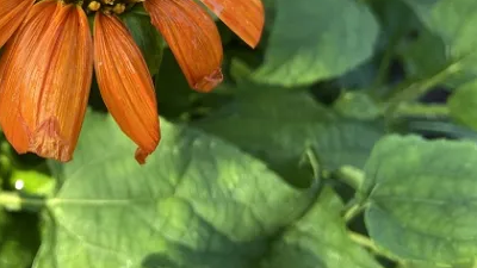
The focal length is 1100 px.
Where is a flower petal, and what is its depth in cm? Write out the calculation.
Location: (45, 81)
Endpoints: (35, 153), (57, 0)
Size in the image = sqrt((57 - 35)^2 + (153 - 0)^2) = 155 px
Real size ≈ 2.5 cm
Distance = focal length * real size / size in the image = 1100 * 2.5 / 155 = 17.7 cm
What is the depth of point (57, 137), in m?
0.172
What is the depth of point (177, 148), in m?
0.219
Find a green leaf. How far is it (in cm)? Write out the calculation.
Location: (154, 213)
Endpoints: (42, 240), (304, 194)
Size in the image = sqrt((304 - 42)^2 + (240 - 194)^2) = 266 px
Real size ≈ 5.3 cm
Distance = focal length * real size / size in the image = 1100 * 5.3 / 266 = 21.9 cm
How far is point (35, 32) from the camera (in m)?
0.183
